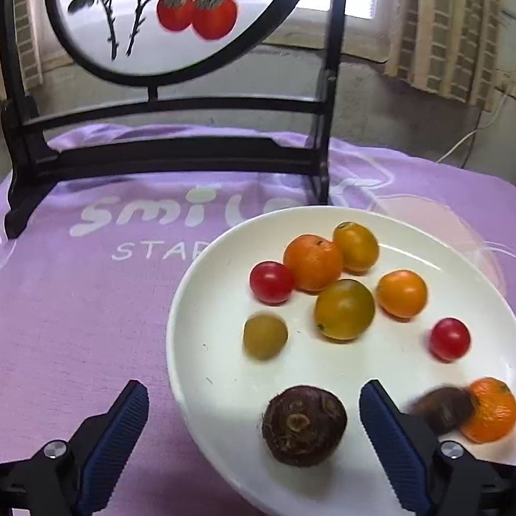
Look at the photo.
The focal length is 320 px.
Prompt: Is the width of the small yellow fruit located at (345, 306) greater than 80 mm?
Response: no

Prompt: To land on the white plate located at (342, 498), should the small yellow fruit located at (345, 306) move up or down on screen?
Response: down

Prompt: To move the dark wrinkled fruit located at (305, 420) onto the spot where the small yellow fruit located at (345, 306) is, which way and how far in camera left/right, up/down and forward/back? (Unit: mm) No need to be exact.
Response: right 31 mm, up 55 mm, forward 44 mm

